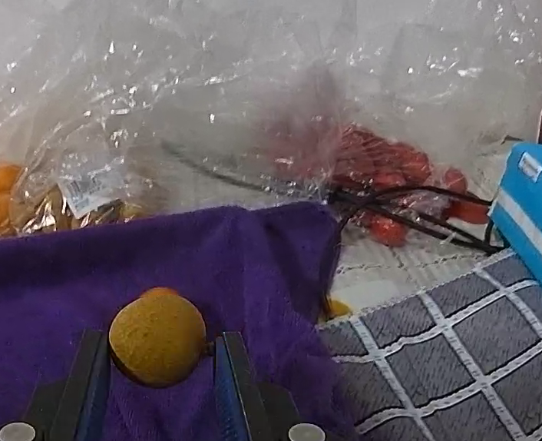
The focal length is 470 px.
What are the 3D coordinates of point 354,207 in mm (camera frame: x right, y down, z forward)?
(55, -8, 305)

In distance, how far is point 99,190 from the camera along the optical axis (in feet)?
1.009

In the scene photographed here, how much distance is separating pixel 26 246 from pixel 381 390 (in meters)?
0.213

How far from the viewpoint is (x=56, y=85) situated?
0.321 m

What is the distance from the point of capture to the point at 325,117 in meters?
0.287

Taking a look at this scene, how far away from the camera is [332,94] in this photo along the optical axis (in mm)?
275

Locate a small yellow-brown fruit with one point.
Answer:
[157,336]

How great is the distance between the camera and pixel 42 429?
7.1 cm

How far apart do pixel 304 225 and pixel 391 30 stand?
0.776 feet

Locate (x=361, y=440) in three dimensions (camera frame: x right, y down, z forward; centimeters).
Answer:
(4.1, 8.8, 17.7)

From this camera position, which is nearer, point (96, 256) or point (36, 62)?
point (96, 256)

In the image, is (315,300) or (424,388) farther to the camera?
(315,300)

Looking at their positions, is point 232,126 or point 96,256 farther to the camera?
point 232,126

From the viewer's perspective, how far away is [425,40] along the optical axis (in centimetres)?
37.7

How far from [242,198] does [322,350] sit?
0.159 meters

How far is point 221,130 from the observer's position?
289 millimetres

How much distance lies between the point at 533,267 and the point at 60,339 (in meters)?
0.270

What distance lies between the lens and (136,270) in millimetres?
263
